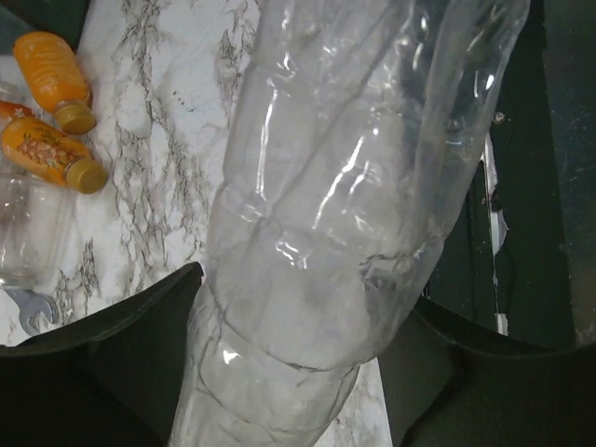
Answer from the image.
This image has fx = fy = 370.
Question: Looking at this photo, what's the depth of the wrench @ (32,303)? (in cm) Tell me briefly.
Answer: Along the camera's viewing axis, the wrench @ (32,303) is 44.5 centimetres out.

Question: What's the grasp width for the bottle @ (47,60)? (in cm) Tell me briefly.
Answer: Side to side, the width of the bottle @ (47,60) is about 6.1 centimetres.

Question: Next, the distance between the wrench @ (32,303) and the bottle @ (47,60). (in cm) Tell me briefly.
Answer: The actual distance between the wrench @ (32,303) and the bottle @ (47,60) is close to 29.5 centimetres.

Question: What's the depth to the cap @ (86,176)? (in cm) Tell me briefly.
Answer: Seen from the camera, the cap @ (86,176) lies at a depth of 42.1 centimetres.

